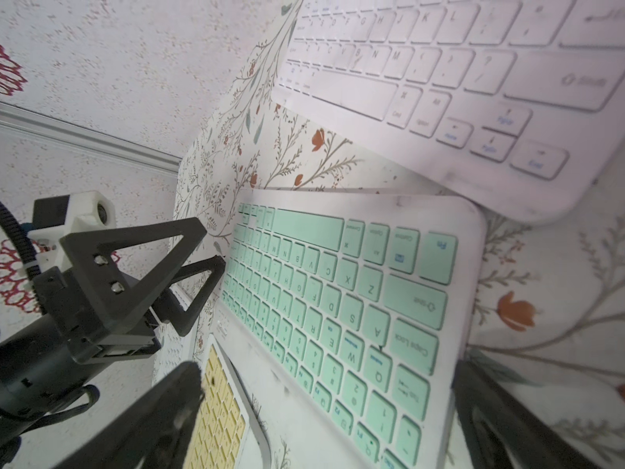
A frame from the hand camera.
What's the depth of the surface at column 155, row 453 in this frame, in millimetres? 82mm
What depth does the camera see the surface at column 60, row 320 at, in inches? 6.9in
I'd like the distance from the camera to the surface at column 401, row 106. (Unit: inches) 5.3in
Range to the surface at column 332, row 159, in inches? 7.0in
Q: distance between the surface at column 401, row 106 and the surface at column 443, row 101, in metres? 0.024m
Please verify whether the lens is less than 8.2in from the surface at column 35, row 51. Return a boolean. false
